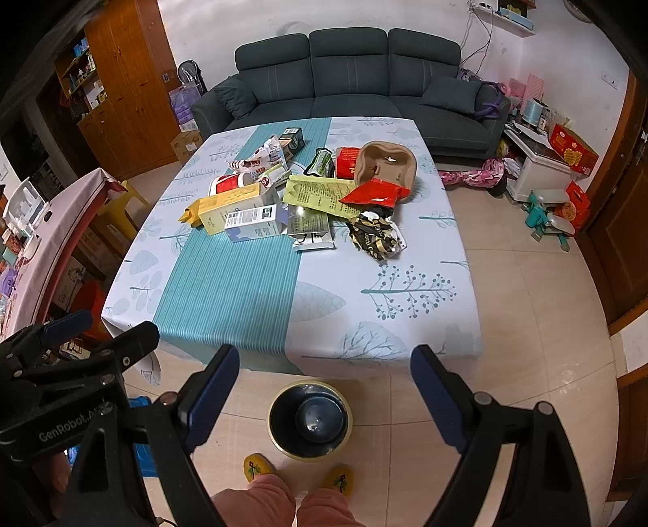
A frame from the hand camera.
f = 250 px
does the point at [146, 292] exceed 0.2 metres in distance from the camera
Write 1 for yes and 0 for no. 1
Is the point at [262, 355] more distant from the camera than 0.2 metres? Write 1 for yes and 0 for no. 1
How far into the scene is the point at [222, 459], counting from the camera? Maybe 0.723 metres.
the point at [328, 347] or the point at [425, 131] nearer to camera The point at [328, 347] sits closer.
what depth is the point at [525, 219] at It's 1.184 metres away.
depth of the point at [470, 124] Close to 1.119 metres.
